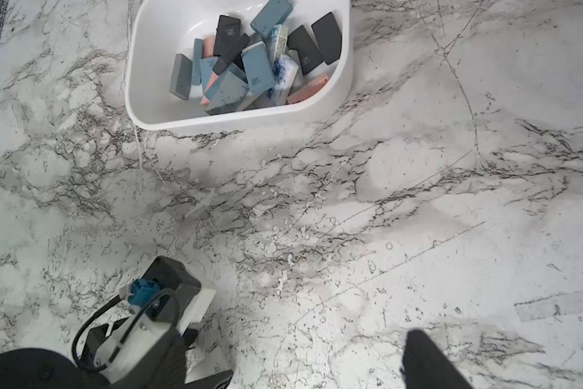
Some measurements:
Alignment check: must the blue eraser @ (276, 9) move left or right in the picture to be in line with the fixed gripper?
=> Right.
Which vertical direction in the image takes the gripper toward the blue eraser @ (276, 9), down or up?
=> Up.
